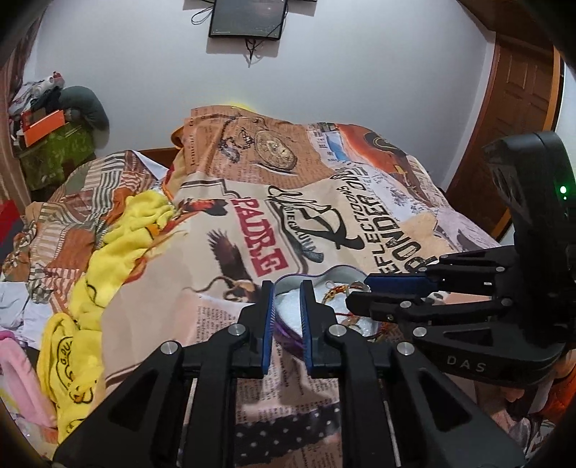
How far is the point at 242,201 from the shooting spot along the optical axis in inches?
11.51

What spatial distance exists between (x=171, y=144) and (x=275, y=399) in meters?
1.504

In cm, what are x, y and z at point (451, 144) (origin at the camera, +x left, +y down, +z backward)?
(-159.5, -85.8, -160.1)

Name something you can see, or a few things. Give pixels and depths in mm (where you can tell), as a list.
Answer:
- dark screen (248,18)
- yellow towel (104,266): 237 mm
- wooden door (518,107)

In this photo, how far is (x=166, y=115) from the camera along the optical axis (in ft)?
3.562

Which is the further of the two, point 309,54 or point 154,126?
point 154,126

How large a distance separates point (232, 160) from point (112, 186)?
20.99 inches

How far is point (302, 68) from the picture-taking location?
1.073 metres

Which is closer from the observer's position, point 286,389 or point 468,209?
point 286,389

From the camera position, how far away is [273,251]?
246mm

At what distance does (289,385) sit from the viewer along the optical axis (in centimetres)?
14.1

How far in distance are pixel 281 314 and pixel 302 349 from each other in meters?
0.036

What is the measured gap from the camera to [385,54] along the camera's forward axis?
1023mm

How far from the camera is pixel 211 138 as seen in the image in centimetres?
45.1

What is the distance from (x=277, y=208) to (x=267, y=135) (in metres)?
0.350

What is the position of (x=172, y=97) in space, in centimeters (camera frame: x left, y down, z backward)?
(70.3, -81.4, -102.2)

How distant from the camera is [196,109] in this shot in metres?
0.554

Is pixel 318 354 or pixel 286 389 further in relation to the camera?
pixel 286 389
